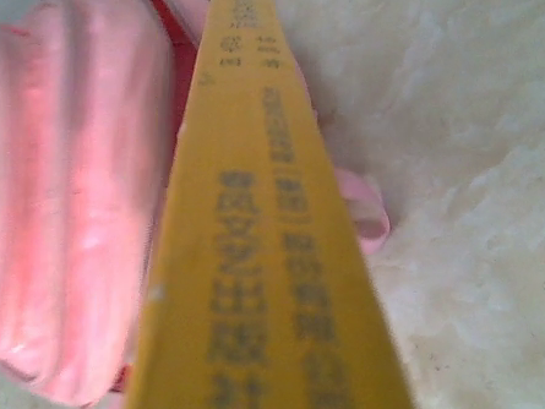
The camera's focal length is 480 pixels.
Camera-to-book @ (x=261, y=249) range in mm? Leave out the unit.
57
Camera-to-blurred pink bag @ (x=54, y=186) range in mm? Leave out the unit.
265
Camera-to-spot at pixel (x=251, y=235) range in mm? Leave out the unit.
58
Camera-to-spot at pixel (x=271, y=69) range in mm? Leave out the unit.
95
